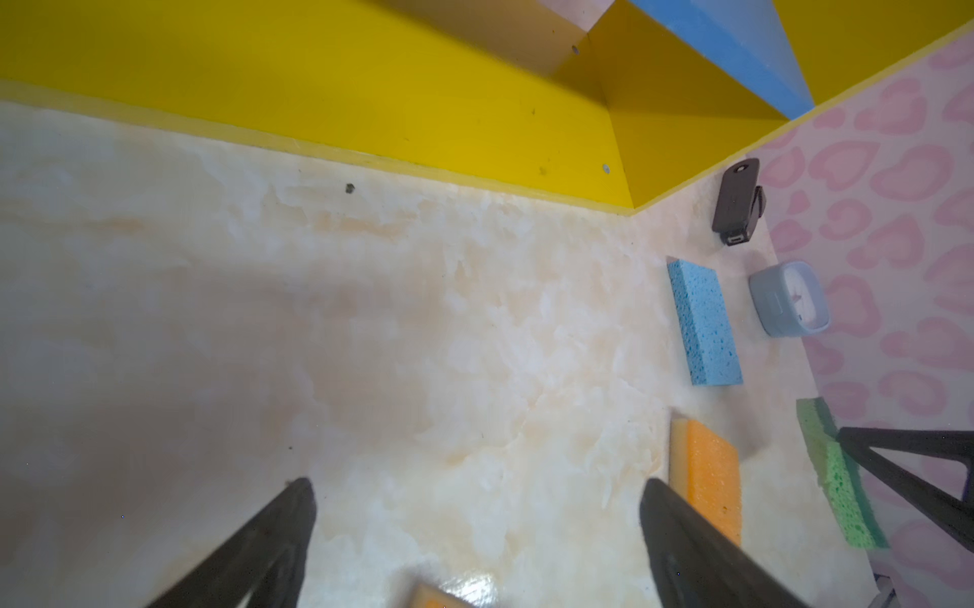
**In the camera image, if the gripper moves a little to the left, is it moving toward or away from the dark green sponge near (837, 469)?
Options: toward | away from**
away from

**Would rotating the camera to the left push the orange sponge near (705, 469) further from the centre of view?
Options: no | yes**
yes

